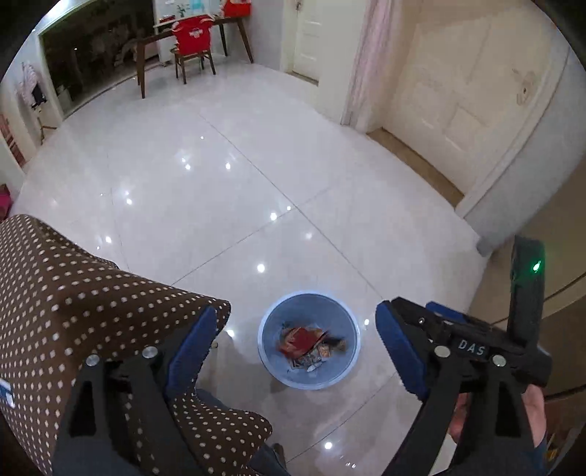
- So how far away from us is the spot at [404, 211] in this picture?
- 108.6 cm
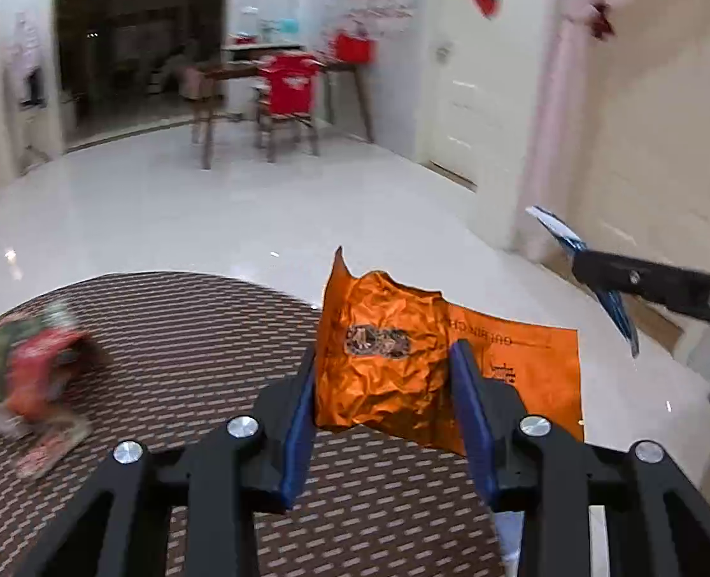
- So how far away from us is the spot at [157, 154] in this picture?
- 311.0 cm
